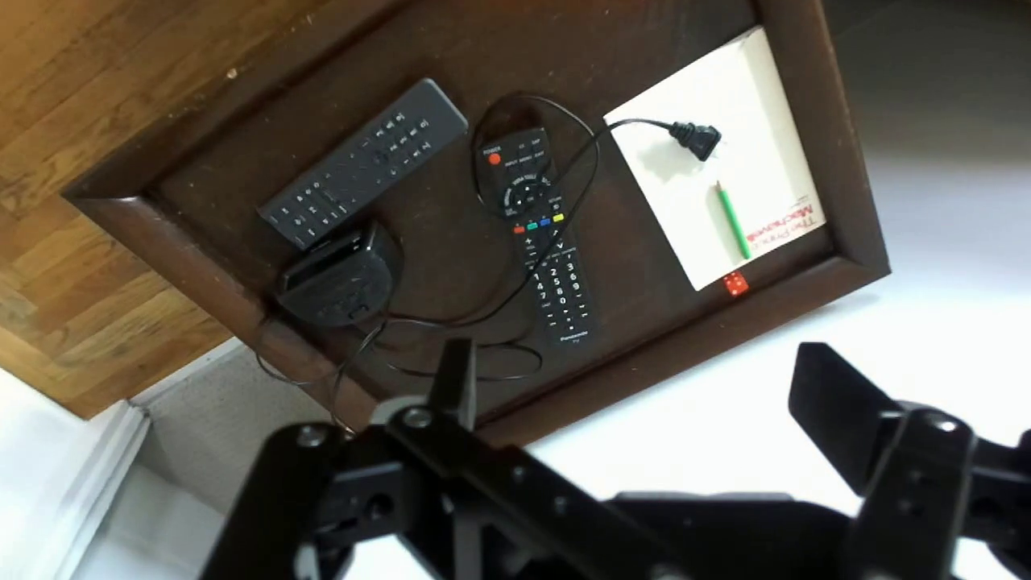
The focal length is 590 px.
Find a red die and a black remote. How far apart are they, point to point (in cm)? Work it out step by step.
Red die: at (735, 283), depth ≈ 52.9 cm
Black remote: at (420, 123), depth ≈ 40.8 cm
Gap across the image ≈ 28.3 cm
Depth gap = 52.9 − 40.8 = 12.1 cm
Distance = √(gap across the image² + depth gap²) = √(28.3² + 12.1²) = 30.8 cm
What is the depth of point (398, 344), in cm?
55.6
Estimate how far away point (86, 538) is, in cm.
127.9
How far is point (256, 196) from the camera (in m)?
0.45
